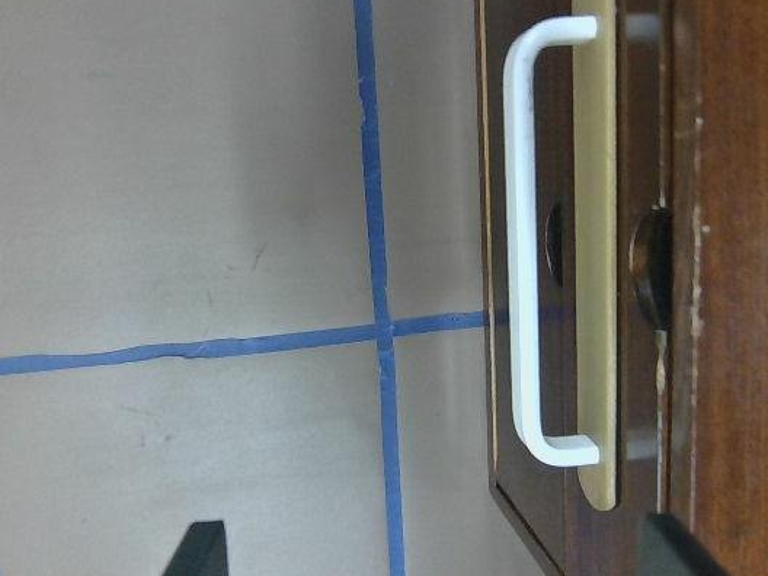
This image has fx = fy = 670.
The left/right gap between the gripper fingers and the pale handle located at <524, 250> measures 4.4 centimeters right.
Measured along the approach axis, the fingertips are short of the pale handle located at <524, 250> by 10.7 centimeters.
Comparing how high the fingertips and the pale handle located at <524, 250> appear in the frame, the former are lower.
